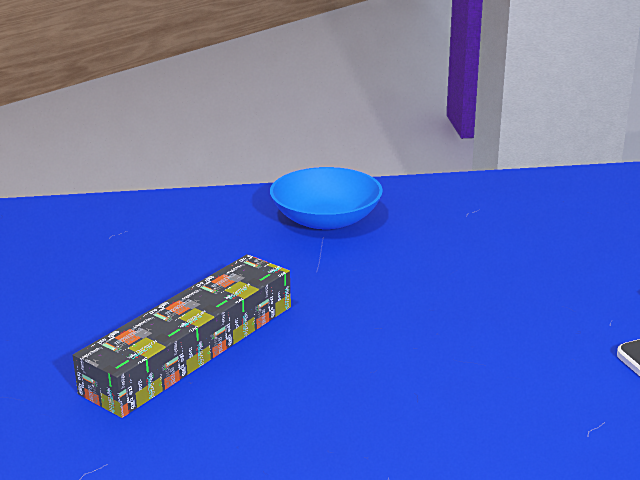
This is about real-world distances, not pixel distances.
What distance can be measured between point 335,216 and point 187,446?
310mm

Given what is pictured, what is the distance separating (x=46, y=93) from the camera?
12.334 ft

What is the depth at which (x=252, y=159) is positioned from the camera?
10.558ft

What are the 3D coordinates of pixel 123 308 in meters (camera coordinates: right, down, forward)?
(-0.162, 0.056, 0.867)

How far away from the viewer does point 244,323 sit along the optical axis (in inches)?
32.27

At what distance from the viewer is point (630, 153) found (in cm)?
323.6

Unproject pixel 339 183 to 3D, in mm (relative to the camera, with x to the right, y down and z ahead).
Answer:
(19, -56, 1041)

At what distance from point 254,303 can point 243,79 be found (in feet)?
10.265

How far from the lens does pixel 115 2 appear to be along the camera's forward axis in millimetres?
3852

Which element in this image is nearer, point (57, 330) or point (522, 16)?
point (57, 330)

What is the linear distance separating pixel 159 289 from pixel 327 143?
8.079 ft

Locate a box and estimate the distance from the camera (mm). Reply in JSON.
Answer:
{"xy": [180, 334], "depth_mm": 765}

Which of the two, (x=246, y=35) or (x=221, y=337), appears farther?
(x=246, y=35)

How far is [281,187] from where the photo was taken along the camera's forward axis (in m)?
1.019

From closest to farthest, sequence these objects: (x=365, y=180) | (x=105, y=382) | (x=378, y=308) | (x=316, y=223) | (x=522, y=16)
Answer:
(x=105, y=382) < (x=378, y=308) < (x=316, y=223) < (x=365, y=180) < (x=522, y=16)

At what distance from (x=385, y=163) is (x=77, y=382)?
2.479 metres

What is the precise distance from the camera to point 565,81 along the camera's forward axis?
2129 mm

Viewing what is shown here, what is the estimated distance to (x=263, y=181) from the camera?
3074 mm
